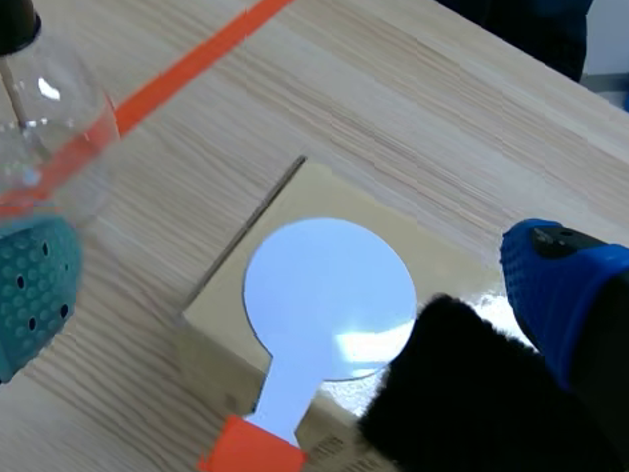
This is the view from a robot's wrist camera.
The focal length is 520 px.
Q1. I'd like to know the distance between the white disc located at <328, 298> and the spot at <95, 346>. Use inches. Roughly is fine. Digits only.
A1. 6

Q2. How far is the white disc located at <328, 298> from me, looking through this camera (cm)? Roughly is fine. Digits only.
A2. 21

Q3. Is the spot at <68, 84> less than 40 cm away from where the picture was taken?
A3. yep

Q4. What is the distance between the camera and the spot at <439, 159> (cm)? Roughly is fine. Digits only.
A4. 40

